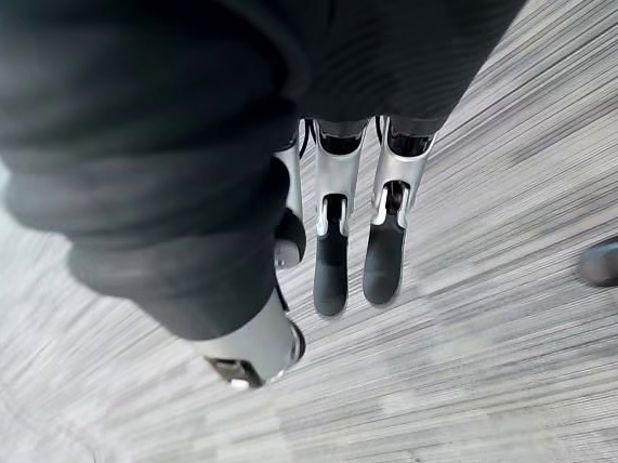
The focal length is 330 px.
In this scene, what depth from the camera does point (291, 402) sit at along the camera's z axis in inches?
31.73

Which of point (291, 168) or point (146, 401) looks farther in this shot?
point (146, 401)

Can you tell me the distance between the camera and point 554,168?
1.718 feet

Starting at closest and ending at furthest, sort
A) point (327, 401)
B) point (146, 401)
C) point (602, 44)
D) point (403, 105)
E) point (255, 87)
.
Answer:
point (255, 87)
point (403, 105)
point (602, 44)
point (327, 401)
point (146, 401)

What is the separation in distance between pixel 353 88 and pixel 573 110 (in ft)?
1.99

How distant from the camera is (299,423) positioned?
0.79 metres

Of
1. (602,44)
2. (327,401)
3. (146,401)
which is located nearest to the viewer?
(602,44)

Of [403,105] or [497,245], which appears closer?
[403,105]

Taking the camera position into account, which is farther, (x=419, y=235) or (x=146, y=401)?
(x=146, y=401)

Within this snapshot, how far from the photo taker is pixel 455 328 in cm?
59.4

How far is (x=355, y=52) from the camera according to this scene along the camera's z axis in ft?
0.22

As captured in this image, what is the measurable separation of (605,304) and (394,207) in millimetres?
545

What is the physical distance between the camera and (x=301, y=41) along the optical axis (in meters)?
0.06

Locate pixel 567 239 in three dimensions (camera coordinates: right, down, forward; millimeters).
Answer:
(396, 13, 508)

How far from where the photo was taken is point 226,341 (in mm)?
75

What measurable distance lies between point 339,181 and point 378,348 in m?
0.61

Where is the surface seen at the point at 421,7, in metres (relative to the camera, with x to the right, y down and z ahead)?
(0.021, -0.043, 0.063)

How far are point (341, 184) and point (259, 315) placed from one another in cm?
8.2

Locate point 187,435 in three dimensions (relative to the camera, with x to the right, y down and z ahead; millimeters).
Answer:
(-397, 668, 1055)

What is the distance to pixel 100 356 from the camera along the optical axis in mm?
1445

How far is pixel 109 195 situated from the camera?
4.7cm

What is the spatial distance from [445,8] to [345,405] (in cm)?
78.4

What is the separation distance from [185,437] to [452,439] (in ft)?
2.85
